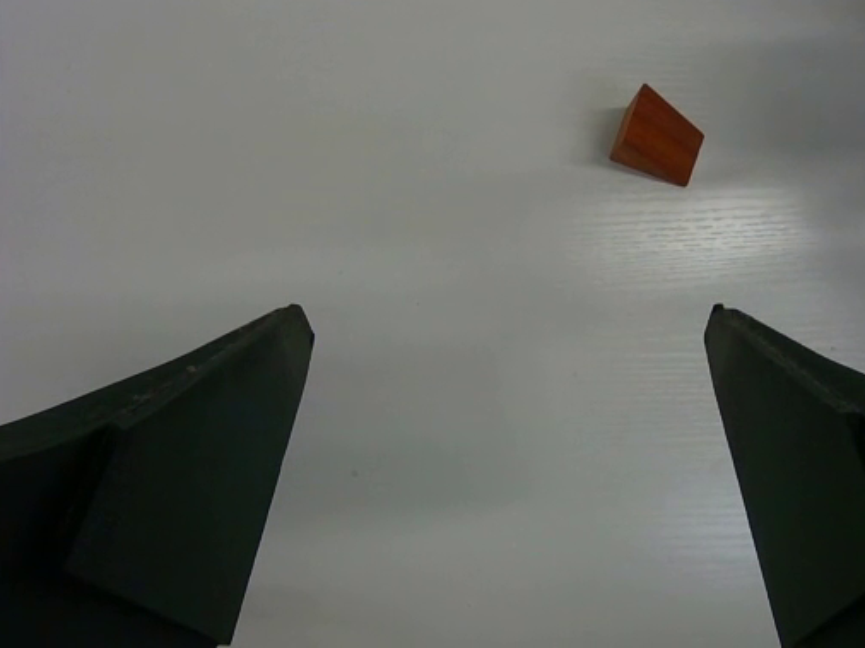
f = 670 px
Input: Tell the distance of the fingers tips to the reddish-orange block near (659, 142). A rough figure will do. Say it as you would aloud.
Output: nineteen centimetres
